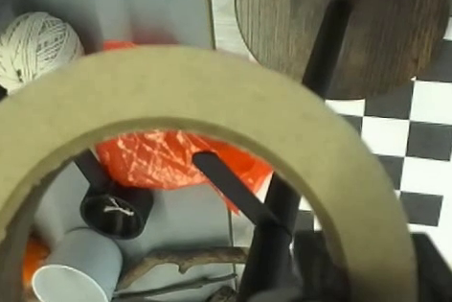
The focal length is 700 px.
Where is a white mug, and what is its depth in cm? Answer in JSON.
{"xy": [75, 279], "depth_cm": 79.0}
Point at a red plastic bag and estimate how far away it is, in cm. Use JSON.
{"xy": [143, 156], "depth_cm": 69.3}
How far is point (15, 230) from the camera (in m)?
0.152
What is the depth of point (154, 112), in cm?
14.2
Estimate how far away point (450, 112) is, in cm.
61.4
